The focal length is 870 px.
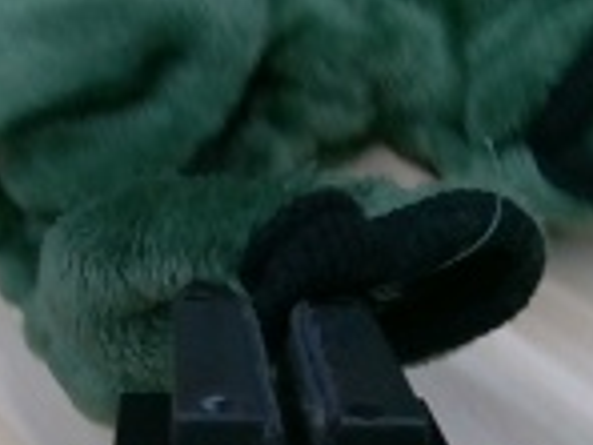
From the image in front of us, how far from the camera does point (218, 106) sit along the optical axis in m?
0.175

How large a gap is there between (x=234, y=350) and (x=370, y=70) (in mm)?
132

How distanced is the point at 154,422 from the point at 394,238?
0.041 meters

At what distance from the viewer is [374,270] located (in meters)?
0.111

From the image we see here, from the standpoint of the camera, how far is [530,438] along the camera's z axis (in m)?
0.184

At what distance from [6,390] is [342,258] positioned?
10.5 centimetres

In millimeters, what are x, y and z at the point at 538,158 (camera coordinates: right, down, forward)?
(50, -13, 194)

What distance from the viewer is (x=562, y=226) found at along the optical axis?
0.724 feet

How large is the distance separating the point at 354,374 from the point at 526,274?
0.041 meters

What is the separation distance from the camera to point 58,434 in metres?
0.177

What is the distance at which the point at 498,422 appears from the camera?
186 millimetres

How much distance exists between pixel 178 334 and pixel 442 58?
137 millimetres

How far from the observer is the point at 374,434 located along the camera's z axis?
0.075 meters

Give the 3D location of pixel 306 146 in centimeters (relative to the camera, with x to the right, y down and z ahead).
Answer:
(0.2, -1.7, 20.7)

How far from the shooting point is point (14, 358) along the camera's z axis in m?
0.188

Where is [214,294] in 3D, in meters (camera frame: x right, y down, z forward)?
(-0.010, 0.009, 0.106)

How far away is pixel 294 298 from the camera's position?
0.351ft

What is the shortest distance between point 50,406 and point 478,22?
13.0cm
